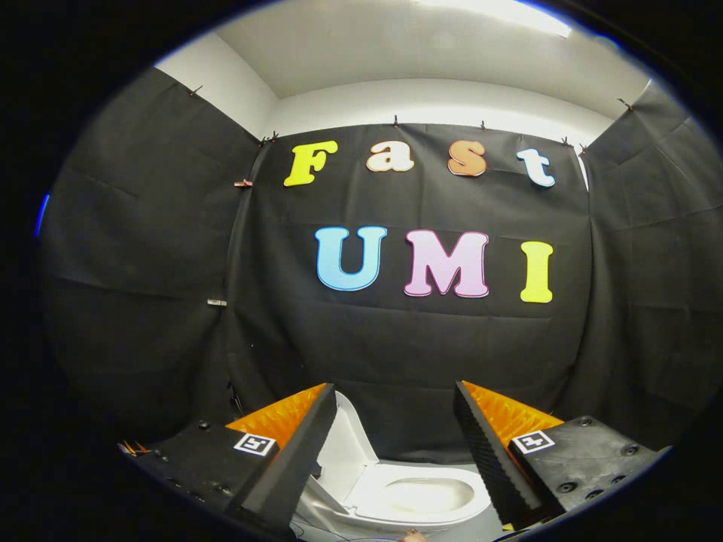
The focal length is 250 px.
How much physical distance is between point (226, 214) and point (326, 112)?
1.187 meters

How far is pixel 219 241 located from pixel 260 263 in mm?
284

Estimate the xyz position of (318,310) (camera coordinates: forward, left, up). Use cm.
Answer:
(104.8, 19.1, -19.3)

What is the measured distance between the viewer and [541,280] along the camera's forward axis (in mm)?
902

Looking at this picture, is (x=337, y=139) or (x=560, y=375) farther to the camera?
(x=337, y=139)

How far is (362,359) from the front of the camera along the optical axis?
37.95 inches

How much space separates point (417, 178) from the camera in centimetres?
118.7

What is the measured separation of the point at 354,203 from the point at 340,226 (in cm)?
15.7

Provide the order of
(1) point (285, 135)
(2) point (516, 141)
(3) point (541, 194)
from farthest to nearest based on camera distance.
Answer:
(1) point (285, 135), (2) point (516, 141), (3) point (541, 194)

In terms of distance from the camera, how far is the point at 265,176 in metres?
1.387

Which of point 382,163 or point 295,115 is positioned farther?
point 295,115

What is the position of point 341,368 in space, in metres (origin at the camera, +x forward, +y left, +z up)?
(0.976, 0.097, -0.472)

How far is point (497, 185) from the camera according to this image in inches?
42.92

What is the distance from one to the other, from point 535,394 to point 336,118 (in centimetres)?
229.8

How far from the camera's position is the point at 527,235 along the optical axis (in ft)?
3.200

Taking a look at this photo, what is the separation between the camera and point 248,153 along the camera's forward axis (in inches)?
54.98

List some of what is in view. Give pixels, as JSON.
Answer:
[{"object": "white toilet", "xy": [429, 511]}]

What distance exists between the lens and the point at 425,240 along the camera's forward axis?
41.78 inches
